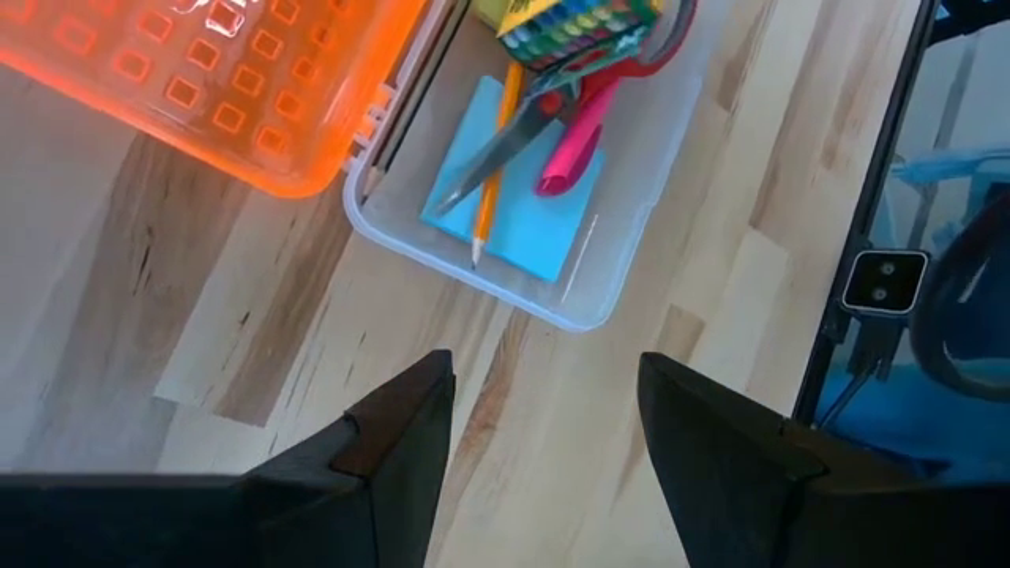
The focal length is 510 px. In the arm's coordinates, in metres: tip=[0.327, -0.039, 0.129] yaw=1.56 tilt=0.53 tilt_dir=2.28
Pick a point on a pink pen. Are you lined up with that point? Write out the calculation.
Pink pen: pixel (573, 155)
Going straight down, the gripper lands at: (407, 328)
Offset right in the picture ≈ 0.077 m
Offset up in the picture ≈ 0.084 m
Picture right, in the arm's axes = (cos(yaw), sin(yaw)) = (cos(1.56), sin(1.56)) = (0.011, 1.000)
Picture up, in the arm's axes = (-sin(yaw), cos(yaw)) = (-1.000, 0.011)
Move = offset right × picture right + offset up × picture up = 0.077 × (0.011, 1.000) + 0.084 × (-1.000, 0.011) = (-0.083, 0.078) m
Goal = tip + move = (0.327, -0.039) + (-0.083, 0.078) = (0.244, 0.039) m
Length of the move = √((-0.083)² + 0.078²) = 0.114 m
Lined up (within 0.02 m)? 0.114 ≥ 0.02, so no
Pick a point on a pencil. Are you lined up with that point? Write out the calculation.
Pencil: pixel (513, 81)
Going straight down, the gripper lands at: (407, 328)
Offset right in the picture ≈ 0.047 m
Offset up in the picture ≈ 0.117 m
Picture right, in the arm's axes = (cos(yaw), sin(yaw)) = (cos(1.56), sin(1.56)) = (0.011, 1.000)
Picture up, in the arm's axes = (-sin(yaw), cos(yaw)) = (-1.000, 0.011)
Move = offset right × picture right + offset up × picture up = 0.047 × (0.011, 1.000) + 0.117 × (-1.000, 0.011) = (-0.116, 0.048) m
Goal = tip + move = (0.327, -0.039) + (-0.116, 0.048) = (0.211, 0.009) m
Length of the move = √((-0.116)² + 0.048²) = 0.126 m
Lined up (within 0.02 m)? 0.126 ≥ 0.02, so no
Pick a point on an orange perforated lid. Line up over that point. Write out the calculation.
Orange perforated lid: pixel (243, 78)
Going straight down, the gripper lands at: (407, 328)
Offset right in the picture ≈ -0.069 m
Offset up in the picture ≈ 0.105 m
Picture right, in the arm's axes = (cos(yaw), sin(yaw)) = (cos(1.56), sin(1.56)) = (0.011, 1.000)
Picture up, in the arm's axes = (-sin(yaw), cos(yaw)) = (-1.000, 0.011)
Move = offset right × picture right + offset up × picture up = -0.069 × (0.011, 1.000) + 0.105 × (-1.000, 0.011) = (-0.106, -0.068) m
Goal = tip + move = (0.327, -0.039) + (-0.106, -0.068) = (0.221, -0.107) m
Length of the move = √((-0.106)² + (-0.068)²) = 0.126 m
Lined up to begin with (within 0.02 m)? 0.126 ≥ 0.02, so no
